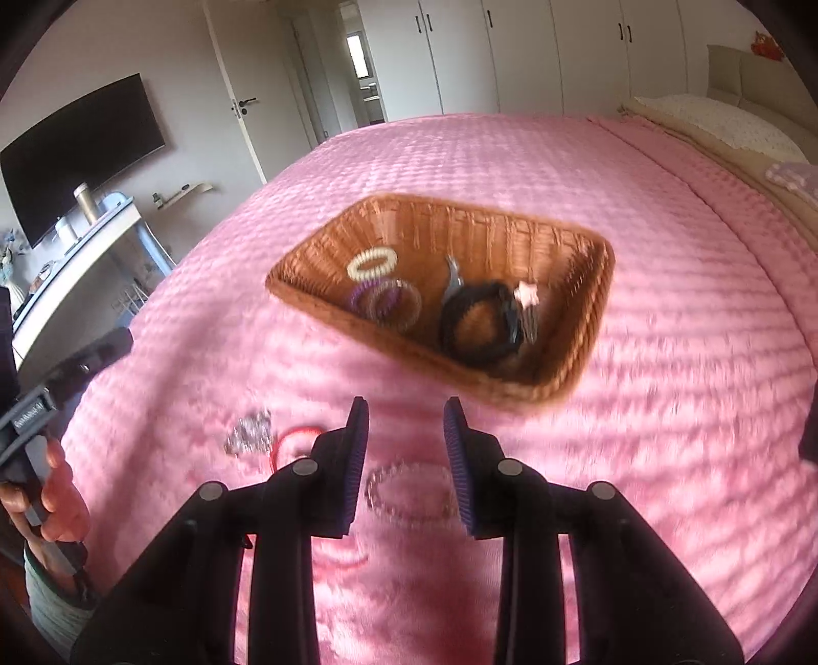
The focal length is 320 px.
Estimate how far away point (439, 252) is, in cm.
34.1
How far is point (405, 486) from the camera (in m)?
0.188
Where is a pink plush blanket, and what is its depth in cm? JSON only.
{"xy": [225, 354], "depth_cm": 30.7}
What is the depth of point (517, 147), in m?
0.615
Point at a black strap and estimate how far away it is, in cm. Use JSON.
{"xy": [455, 308], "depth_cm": 24.5}
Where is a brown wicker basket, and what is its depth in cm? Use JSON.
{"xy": [569, 259], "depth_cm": 25.7}
